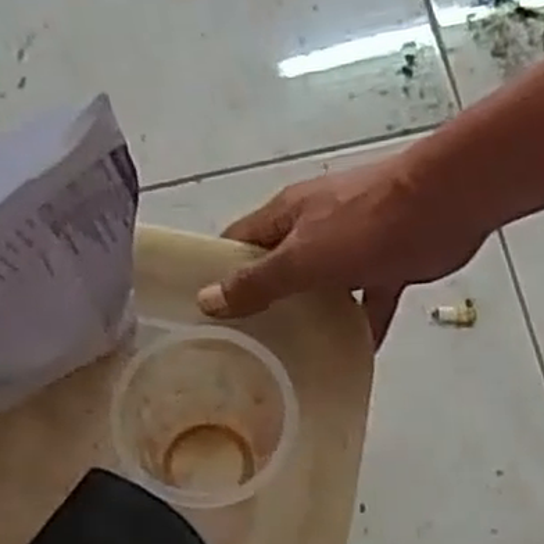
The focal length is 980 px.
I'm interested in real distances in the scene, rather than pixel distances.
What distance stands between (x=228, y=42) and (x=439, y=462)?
380mm

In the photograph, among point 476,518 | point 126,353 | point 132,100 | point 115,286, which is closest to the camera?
point 115,286

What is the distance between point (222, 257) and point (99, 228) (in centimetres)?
10.6

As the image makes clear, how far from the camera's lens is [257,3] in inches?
33.16

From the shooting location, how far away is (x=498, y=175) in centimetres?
39.4

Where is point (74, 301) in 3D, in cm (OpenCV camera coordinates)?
(-8.7, 1.3, 42.5)

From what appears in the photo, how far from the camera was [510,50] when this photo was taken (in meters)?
0.820

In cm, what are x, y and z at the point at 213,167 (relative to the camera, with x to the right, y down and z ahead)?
(-4.7, -8.2, 78.8)

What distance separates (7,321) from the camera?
16.25 inches

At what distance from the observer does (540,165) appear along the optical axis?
38.6 cm

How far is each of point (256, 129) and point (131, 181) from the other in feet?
1.389

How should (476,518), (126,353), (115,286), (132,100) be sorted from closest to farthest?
(115,286), (126,353), (476,518), (132,100)

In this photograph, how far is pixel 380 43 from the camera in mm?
818

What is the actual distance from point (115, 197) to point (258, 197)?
391 mm

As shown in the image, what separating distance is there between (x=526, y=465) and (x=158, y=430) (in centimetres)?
34.3

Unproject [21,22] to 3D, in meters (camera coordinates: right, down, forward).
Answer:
(-0.205, -0.202, 0.811)

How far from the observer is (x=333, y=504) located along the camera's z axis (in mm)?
468

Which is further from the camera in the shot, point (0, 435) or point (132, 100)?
point (132, 100)

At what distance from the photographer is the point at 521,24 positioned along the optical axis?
0.829m

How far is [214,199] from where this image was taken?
775 millimetres

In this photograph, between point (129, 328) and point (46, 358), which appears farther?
point (129, 328)

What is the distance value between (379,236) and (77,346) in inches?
5.69
